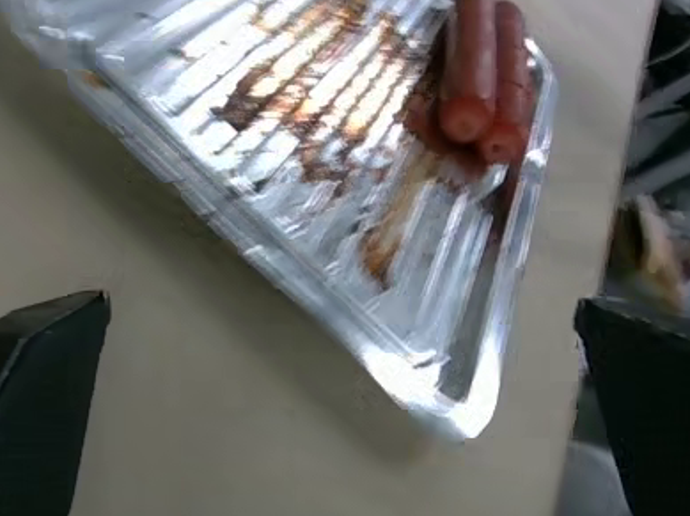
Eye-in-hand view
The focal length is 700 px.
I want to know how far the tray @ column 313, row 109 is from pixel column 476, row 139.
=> 0.061 metres
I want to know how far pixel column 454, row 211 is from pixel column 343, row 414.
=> 0.085 metres
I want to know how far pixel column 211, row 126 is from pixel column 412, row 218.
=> 0.061 metres
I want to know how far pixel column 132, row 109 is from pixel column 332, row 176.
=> 0.056 metres
